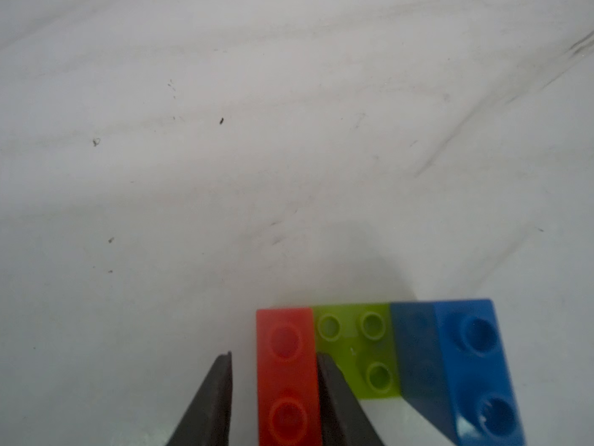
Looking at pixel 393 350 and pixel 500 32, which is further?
pixel 500 32

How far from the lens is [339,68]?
0.493ft

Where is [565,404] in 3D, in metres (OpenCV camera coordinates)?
(0.099, 0.063, 0.116)

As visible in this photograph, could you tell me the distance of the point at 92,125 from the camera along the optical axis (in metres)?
0.142

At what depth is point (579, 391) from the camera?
0.118 meters

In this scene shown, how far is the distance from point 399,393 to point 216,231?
9.3cm

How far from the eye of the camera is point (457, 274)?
127mm

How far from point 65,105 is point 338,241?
16.1cm

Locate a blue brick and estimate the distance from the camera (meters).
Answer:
(473, 371), 0.074 meters

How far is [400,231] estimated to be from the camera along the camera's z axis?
0.131 meters

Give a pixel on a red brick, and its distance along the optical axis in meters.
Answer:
(285, 381), 0.071 meters

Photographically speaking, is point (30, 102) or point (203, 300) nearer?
point (203, 300)

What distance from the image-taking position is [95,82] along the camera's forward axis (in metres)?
0.148

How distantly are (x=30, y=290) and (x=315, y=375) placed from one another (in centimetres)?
13.6

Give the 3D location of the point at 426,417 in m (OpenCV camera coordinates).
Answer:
(0.037, 0.052, 0.087)

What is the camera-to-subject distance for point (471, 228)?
0.431 feet

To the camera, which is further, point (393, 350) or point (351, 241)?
point (351, 241)

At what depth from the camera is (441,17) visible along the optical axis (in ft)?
0.519

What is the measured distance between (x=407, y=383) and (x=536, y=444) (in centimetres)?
5.9

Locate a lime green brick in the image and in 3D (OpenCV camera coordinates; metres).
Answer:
[355, 349], at (0.021, 0.043, 0.107)
